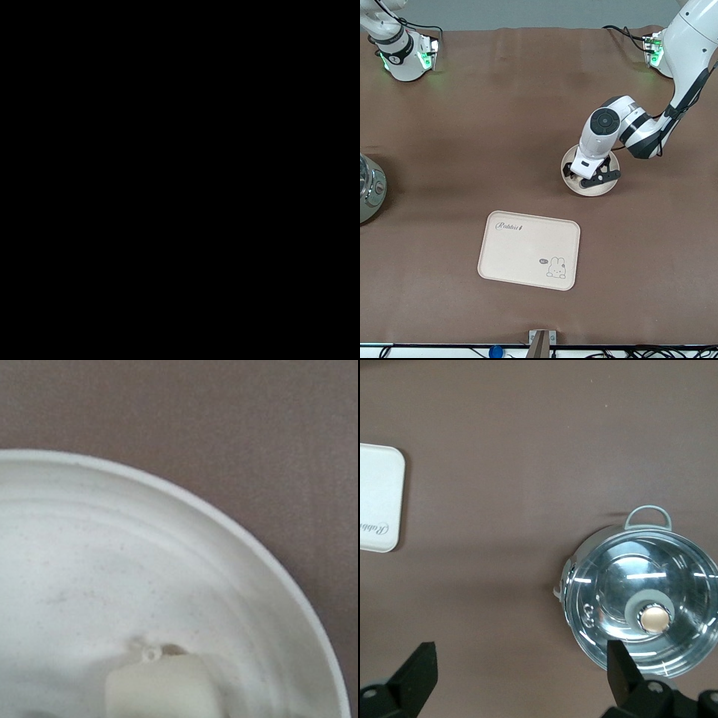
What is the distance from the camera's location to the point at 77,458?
0.132 m

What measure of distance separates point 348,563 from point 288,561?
0.068 ft

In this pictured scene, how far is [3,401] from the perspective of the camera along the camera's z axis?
0.155 meters

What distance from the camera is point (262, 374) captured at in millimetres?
160

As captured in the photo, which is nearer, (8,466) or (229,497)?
(8,466)

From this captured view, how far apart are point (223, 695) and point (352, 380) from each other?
113 mm

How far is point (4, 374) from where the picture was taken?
15.4cm

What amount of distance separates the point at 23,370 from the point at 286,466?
0.295 ft

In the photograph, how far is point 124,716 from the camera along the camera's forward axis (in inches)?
5.57

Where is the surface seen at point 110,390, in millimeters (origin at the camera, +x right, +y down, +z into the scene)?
(-22, -47, 157)

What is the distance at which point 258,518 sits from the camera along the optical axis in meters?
0.165

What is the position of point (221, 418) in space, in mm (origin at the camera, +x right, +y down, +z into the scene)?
(14, -39, 161)

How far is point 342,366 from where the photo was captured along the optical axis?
162 mm

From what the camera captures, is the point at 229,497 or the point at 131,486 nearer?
the point at 131,486

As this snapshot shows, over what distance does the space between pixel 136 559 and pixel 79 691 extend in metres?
0.050

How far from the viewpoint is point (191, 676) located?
0.489ft

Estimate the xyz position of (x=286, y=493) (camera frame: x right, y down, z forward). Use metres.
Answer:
(0.035, -0.015, 0.165)

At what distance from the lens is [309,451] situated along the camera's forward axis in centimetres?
16.4

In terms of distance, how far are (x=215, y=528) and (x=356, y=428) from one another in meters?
0.061

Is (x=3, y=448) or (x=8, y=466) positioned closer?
(x=8, y=466)
